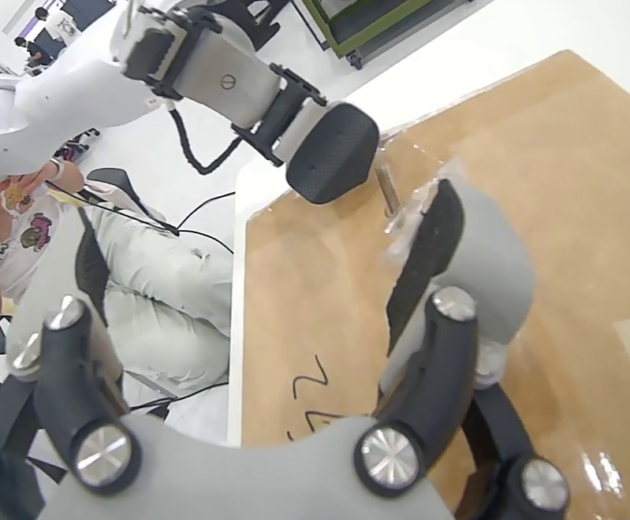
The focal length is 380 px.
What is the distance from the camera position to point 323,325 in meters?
0.215

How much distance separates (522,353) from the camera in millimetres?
156

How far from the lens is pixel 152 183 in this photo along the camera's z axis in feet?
7.358

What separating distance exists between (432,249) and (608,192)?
0.373 ft

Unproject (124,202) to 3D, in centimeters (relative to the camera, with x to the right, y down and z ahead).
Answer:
(-55.6, -16.1, 101.7)

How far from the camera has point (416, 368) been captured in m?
0.077

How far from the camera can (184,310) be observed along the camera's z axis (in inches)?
30.30

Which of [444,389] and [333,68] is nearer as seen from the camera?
[444,389]

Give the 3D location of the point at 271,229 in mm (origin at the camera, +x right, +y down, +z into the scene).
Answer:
(-34, -23, 280)

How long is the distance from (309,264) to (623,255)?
15.2 cm

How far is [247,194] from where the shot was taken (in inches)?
24.12

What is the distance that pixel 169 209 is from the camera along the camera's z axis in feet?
6.423

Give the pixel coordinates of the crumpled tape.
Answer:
[407, 227]

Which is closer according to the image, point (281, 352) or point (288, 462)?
point (288, 462)

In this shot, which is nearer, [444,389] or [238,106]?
[444,389]

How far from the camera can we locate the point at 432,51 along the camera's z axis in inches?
19.98

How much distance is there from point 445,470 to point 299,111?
18.0cm

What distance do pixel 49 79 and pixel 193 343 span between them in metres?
0.578
